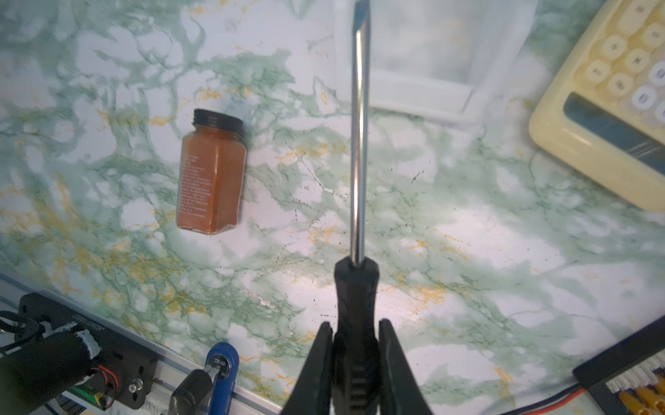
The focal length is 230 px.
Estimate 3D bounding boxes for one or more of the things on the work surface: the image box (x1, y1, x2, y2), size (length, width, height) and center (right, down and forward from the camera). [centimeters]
orange spice bottle: [176, 109, 246, 234]; [10.2, 4.5, 4.5]; [-11.4, -3.3, 23.8] cm

